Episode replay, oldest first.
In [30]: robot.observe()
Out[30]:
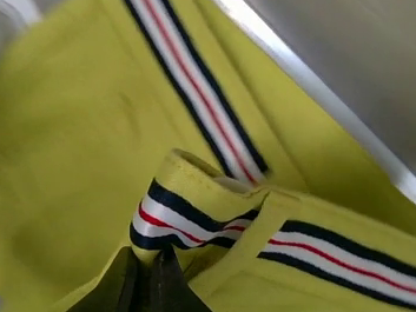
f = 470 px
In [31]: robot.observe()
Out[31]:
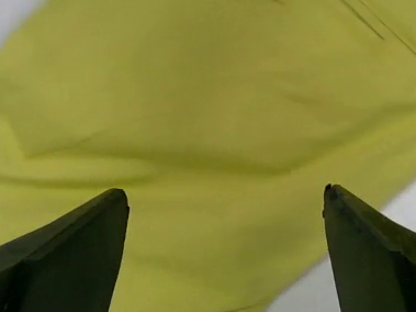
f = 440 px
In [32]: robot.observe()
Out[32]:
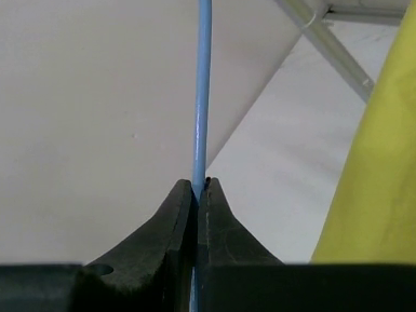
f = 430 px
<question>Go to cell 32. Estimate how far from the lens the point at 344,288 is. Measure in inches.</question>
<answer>I'd say 1.3 inches.</answer>
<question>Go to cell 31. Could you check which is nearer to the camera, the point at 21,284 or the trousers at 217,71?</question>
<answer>The closer one is the point at 21,284.</answer>
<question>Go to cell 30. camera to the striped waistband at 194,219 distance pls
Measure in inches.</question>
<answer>I'd estimate 5.3 inches.</answer>
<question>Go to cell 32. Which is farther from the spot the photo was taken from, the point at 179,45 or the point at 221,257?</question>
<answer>The point at 179,45 is more distant.</answer>
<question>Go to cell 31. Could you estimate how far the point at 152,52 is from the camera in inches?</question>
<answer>11.7 inches or so.</answer>
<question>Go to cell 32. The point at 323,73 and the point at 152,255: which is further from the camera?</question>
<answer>The point at 323,73 is the more distant one.</answer>
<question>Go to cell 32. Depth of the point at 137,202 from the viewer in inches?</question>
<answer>Approximately 34.3 inches.</answer>
